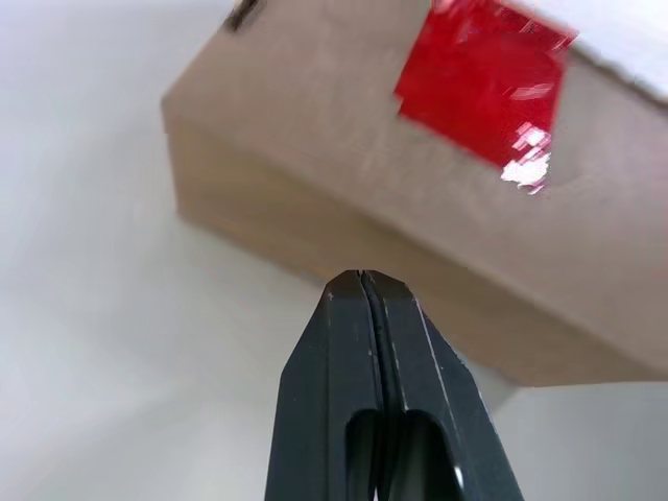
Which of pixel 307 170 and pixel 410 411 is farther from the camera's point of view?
pixel 307 170

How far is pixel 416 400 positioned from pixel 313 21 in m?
0.09

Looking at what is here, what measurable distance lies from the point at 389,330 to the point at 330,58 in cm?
6.9

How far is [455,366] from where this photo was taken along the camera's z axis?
2.47 inches

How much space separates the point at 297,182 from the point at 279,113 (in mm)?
16

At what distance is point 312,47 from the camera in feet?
0.33

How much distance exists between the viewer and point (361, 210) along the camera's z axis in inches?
3.50

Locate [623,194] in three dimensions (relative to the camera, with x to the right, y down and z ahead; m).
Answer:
(0.078, -0.016, 0.109)

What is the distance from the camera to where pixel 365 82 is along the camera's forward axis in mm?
99

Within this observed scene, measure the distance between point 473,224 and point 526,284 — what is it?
1.8 cm

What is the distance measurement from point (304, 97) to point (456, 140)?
0.04 metres

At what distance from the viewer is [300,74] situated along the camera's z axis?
95mm

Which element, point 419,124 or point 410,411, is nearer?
point 410,411

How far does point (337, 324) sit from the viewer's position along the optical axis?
0.07 meters

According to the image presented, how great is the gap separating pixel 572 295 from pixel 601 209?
0.092 ft

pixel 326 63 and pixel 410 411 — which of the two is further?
pixel 326 63

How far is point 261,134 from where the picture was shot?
87 millimetres

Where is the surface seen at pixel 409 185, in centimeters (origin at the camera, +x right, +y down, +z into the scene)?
(1.7, -1.5, 9.2)

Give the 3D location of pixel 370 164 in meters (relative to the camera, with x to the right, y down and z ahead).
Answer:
(0.008, -0.020, 0.092)

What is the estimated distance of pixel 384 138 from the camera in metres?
0.10

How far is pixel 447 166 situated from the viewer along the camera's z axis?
97mm
